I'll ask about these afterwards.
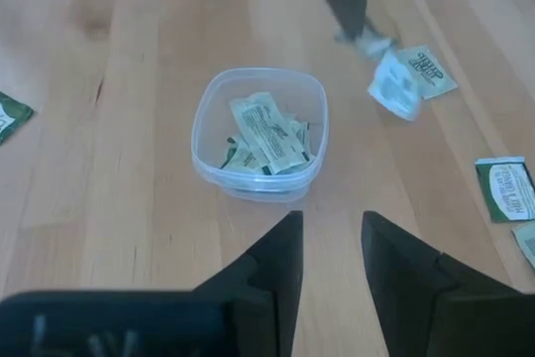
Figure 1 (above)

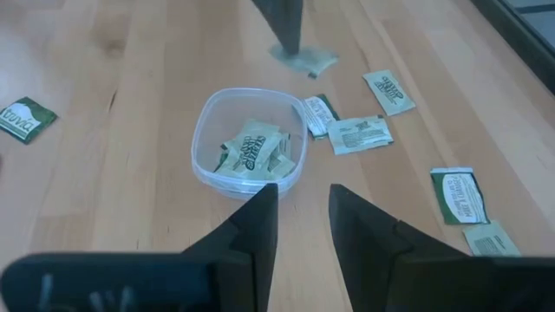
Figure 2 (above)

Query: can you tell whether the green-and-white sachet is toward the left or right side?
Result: right
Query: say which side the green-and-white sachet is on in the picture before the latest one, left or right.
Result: right
